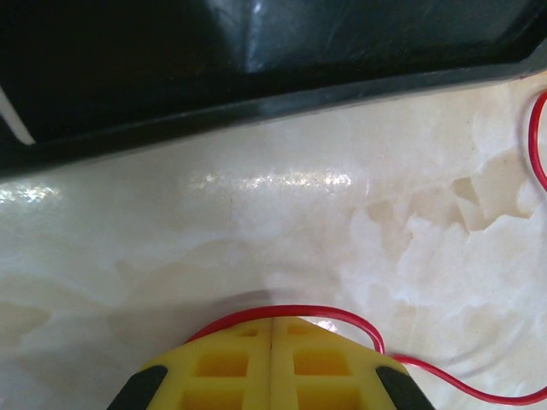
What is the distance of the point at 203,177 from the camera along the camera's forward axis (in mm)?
81

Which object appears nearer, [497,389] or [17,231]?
[17,231]

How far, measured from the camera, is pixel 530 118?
4.89 inches

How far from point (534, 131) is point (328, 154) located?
0.090 meters

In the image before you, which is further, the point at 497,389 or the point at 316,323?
the point at 497,389

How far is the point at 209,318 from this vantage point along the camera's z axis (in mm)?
86

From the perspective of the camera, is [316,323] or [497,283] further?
[497,283]

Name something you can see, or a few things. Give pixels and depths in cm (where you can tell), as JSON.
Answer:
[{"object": "black bin", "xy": [257, 106]}, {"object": "table", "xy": [257, 231], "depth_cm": 8.8}]

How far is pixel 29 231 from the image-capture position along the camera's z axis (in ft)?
0.225

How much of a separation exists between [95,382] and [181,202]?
1.81 inches

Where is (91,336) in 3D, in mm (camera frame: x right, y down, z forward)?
(-40, 29, 75)

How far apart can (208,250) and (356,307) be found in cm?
5.1

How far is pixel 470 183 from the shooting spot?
116 millimetres

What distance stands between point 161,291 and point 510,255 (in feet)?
0.426

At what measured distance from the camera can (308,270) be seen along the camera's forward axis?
3.74 inches

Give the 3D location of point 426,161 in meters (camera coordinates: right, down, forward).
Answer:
(0.051, -0.015, 0.107)

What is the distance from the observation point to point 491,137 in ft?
0.386

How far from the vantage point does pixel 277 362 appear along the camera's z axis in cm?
6.5
